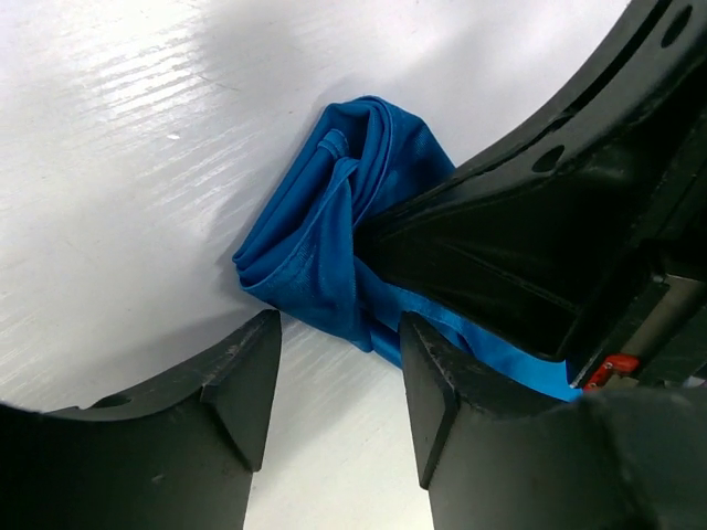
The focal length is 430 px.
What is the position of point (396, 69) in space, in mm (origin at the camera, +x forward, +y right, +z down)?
(175, 16, -82)

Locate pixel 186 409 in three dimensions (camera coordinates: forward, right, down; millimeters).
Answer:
(68, -27, 22)

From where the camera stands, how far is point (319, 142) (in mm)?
151

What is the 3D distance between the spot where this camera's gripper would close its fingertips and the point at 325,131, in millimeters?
66

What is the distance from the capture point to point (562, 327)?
125 mm

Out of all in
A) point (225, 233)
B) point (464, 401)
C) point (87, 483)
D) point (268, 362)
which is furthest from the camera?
point (225, 233)

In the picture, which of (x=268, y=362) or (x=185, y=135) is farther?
(x=185, y=135)

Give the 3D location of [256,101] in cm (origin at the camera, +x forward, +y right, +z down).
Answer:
(14.4, -3.3, -5.7)

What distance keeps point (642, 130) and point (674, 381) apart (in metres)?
0.067

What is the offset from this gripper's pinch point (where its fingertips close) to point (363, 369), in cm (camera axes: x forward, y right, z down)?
(4.5, 0.9, 2.8)

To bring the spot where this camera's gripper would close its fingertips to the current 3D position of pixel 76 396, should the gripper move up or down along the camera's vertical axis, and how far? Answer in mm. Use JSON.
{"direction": "down", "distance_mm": 22}

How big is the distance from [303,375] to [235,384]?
9.5cm

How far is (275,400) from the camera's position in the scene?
10.2 centimetres

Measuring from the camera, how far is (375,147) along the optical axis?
0.147m

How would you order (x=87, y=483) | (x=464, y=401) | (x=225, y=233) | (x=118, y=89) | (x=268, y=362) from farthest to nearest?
(x=225, y=233) > (x=118, y=89) > (x=268, y=362) > (x=464, y=401) > (x=87, y=483)

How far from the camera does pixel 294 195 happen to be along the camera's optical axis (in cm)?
14.8

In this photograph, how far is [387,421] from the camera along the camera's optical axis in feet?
0.687

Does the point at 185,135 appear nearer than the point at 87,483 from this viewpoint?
No

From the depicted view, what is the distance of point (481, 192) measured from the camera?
11.7 centimetres

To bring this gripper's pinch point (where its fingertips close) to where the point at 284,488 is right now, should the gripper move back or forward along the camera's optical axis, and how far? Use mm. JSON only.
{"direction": "forward", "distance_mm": 30}

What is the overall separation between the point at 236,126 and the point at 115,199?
0.044 meters

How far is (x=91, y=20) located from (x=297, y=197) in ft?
0.242

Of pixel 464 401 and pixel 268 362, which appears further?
pixel 268 362

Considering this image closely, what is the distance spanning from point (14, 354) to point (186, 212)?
6.1 centimetres

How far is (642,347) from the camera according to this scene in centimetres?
10.8

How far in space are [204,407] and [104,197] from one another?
0.278ft

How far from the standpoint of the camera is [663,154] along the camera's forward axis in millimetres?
87
